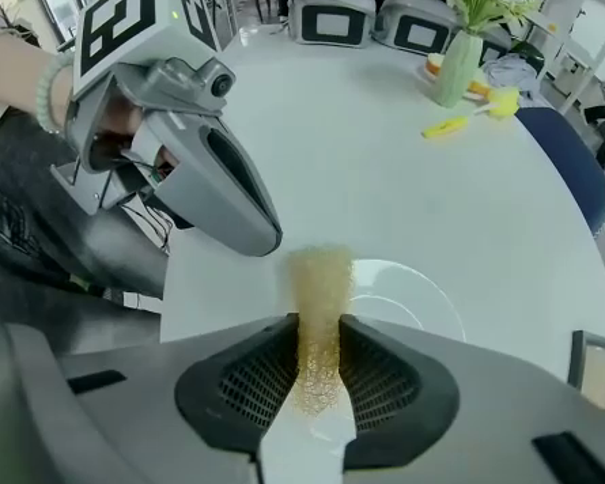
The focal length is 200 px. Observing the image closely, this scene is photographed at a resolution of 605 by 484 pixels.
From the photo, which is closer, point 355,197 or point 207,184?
point 207,184

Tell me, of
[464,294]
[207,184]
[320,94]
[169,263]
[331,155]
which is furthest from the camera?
[320,94]

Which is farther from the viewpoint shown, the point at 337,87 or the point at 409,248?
the point at 337,87

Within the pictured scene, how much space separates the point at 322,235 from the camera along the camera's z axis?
7.15 inches

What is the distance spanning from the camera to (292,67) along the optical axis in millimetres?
309

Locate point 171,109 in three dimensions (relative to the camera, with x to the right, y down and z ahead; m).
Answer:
(-0.072, -0.068, 0.088)

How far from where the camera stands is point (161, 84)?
0.077m

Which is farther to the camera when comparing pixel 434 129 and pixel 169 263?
pixel 434 129

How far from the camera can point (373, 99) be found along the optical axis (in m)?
0.262

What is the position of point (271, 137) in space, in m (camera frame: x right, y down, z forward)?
(-0.040, -0.127, 0.232)

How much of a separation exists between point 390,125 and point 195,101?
24.1cm

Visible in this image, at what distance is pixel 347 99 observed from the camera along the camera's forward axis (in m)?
0.262

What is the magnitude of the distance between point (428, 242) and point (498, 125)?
318 millimetres

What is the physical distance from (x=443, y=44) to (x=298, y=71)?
887mm

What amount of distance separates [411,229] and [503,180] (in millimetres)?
183

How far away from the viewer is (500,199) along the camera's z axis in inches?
7.33

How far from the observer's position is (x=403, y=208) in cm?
18.8

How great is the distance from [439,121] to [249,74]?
344 mm

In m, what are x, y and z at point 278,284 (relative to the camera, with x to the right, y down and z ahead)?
(-0.020, 0.035, 0.168)

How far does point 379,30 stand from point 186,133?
1023 millimetres

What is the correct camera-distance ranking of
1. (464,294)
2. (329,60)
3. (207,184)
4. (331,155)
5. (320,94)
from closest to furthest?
1. (207,184)
2. (464,294)
3. (331,155)
4. (320,94)
5. (329,60)

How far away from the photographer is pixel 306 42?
0.576m

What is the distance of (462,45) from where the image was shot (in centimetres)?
16.1
